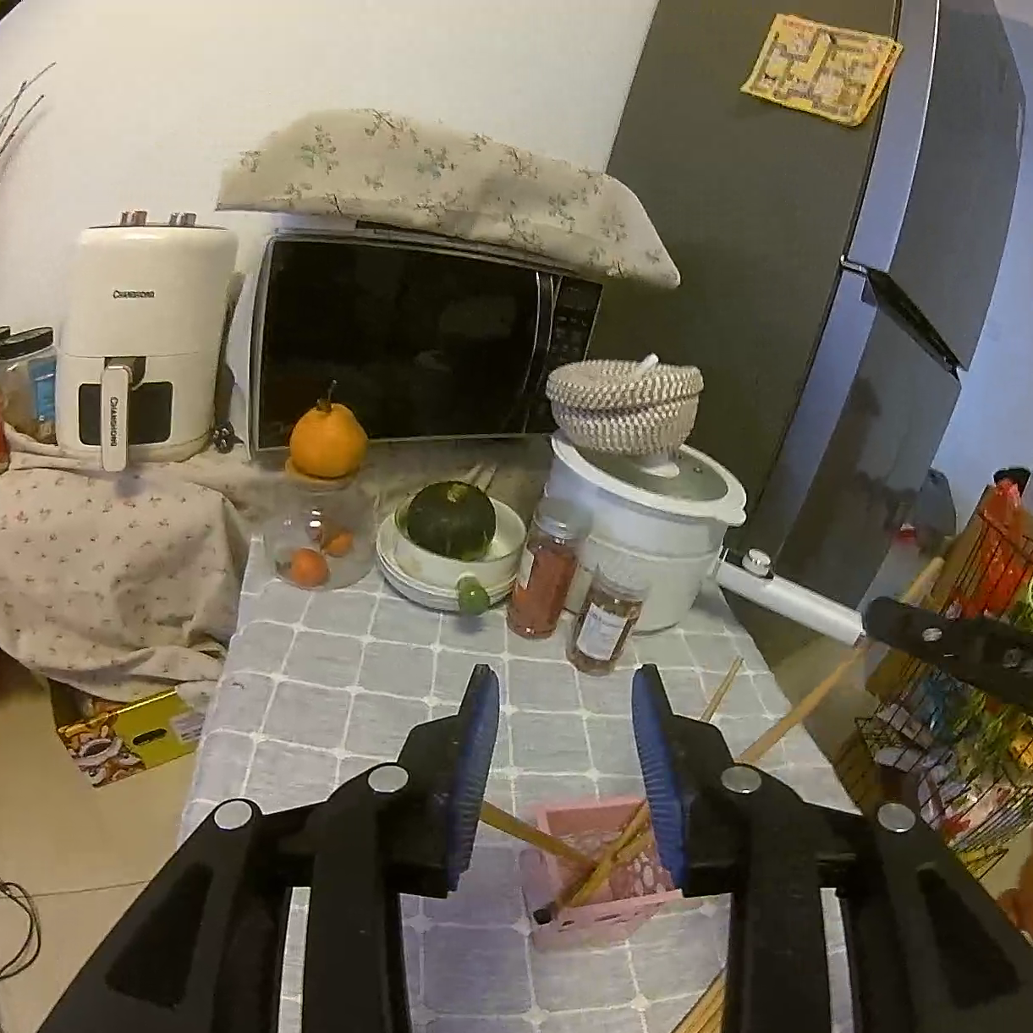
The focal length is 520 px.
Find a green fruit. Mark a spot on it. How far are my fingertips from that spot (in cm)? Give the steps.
Where the fingertips would meet: at (568, 690), depth: about 13.1 cm
Green fruit: at (449, 517), depth: about 56.2 cm
Forward = object depth - fingertip depth = 56.2 - 13.1 = 43.1 cm
Right of the fingertips: about -13.1 cm
Down from the fingertips: about -7.5 cm
Total distance = sqrt(forward^2 + right^2 + down^2) = sqrt(43.1^2 + (-13.1)^2 + (-7.5)^2) = 45.7 cm
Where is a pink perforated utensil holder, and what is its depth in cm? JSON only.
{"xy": [595, 819], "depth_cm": 30.6}
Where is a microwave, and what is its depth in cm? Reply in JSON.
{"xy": [440, 337], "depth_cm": 59.0}
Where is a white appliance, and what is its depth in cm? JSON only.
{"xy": [162, 418], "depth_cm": 47.0}
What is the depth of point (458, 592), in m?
0.516
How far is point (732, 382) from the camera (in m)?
0.759
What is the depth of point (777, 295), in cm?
66.5
